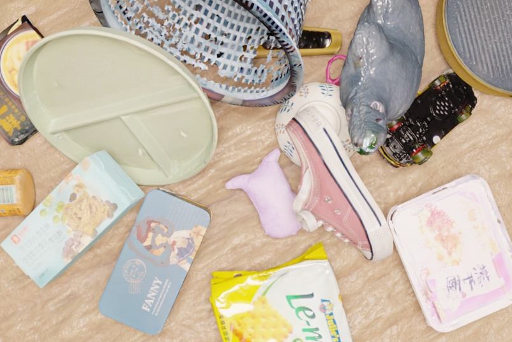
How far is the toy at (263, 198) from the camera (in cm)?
74.8
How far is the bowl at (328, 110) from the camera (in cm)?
72.8
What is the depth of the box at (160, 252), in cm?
73.3
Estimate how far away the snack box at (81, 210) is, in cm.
70.6
